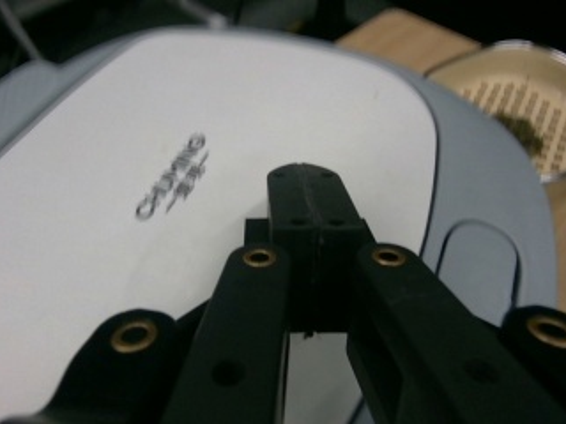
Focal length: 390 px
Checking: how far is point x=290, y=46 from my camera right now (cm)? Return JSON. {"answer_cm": 17.1}
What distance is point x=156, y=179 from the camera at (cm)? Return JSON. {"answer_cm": 13.1}
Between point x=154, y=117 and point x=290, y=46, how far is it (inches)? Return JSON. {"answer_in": 2.7}
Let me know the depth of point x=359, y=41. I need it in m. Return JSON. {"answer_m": 0.602}
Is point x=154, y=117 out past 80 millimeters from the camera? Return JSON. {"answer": true}
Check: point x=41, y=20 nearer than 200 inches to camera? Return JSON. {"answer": true}
